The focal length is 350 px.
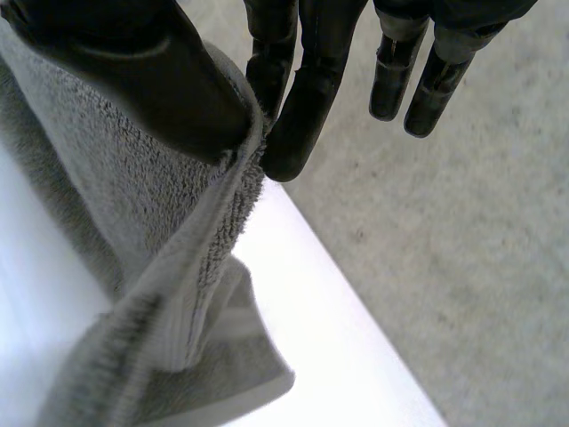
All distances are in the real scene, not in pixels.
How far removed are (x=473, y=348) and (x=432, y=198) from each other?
261mm

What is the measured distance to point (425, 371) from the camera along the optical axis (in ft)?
2.04

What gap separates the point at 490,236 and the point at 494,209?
0.145 feet

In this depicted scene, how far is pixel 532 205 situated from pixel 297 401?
459 mm

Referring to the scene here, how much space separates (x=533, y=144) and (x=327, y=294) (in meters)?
0.41

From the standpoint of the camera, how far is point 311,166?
72.9 centimetres

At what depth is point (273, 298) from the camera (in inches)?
19.45

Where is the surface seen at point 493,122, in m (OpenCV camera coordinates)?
(0.347, -0.144, 0.567)

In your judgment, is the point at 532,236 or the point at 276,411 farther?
the point at 532,236

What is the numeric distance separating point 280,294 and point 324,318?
96 millimetres

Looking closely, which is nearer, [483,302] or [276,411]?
[276,411]

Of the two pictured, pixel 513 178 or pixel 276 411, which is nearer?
pixel 276 411

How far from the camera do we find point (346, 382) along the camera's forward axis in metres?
0.49

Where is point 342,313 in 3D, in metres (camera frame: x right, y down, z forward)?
(0.105, 0.176, 0.599)

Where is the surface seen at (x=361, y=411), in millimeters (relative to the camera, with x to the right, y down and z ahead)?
(109, 275, 475)

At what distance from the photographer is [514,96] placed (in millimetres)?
552

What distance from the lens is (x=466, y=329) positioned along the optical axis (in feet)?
1.94

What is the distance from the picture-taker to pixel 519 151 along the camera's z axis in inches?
21.64

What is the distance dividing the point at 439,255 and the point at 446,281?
0.150 feet

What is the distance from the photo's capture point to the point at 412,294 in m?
0.63

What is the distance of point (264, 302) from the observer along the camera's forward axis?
18.70 inches
